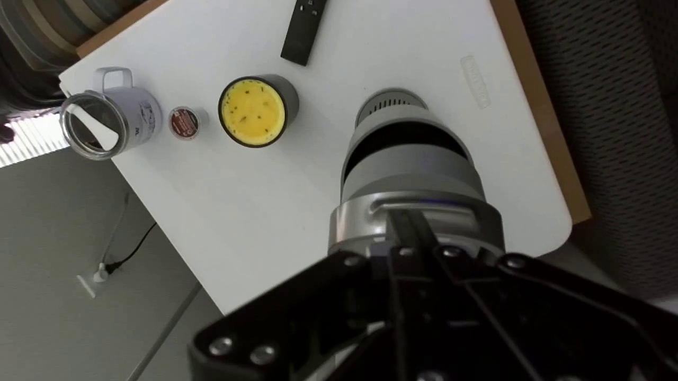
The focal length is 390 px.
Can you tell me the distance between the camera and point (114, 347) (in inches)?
37.83

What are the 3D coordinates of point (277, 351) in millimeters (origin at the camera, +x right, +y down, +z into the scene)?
(-14, 35, 86)

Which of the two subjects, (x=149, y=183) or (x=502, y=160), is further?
(x=149, y=183)

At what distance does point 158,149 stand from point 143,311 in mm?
613

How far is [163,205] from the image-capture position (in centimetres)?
67.4

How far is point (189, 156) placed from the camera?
0.634 metres

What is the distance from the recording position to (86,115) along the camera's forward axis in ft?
1.697

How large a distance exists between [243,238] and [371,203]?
53.1 cm

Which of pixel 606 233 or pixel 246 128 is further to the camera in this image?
pixel 606 233

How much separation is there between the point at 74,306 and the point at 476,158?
95.7 cm

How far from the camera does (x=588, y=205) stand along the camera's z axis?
69.2cm

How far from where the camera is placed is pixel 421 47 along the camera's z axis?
1.772 ft

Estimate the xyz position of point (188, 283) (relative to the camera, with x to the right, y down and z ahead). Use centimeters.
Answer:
(-45.4, 27.6, 117.1)

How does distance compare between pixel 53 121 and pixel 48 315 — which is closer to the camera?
pixel 48 315

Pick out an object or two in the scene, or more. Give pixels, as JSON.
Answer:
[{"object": "coffee machine", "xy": [415, 164]}]

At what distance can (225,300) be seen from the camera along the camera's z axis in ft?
2.400

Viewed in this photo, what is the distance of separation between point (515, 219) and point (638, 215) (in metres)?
0.224

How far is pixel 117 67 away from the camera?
551mm
